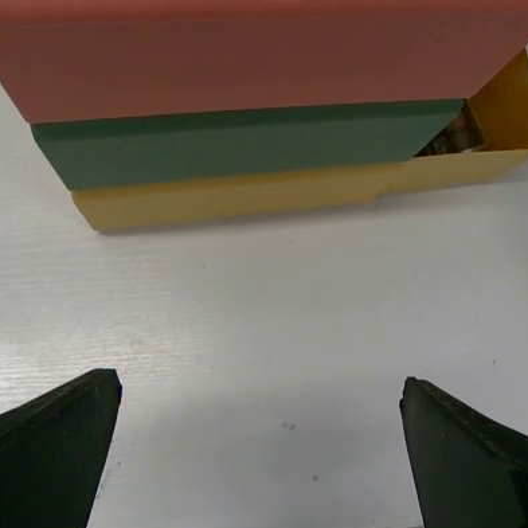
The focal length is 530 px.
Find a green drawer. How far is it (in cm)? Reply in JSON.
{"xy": [106, 153], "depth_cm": 23.5}
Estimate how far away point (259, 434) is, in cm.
36.2
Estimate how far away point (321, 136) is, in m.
0.257
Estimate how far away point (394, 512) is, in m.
0.372
